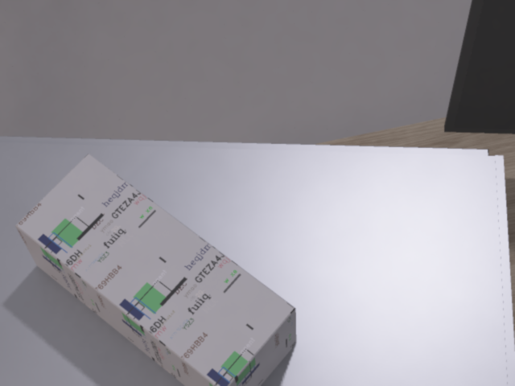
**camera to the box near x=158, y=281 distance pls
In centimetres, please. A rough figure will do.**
77 cm

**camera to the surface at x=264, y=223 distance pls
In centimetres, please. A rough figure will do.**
87 cm

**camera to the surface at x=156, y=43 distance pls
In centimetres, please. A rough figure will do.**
246 cm

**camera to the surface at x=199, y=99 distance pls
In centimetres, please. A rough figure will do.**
238 cm

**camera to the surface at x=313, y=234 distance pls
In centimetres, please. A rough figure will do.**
87 cm

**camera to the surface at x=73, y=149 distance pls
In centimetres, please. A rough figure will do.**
91 cm

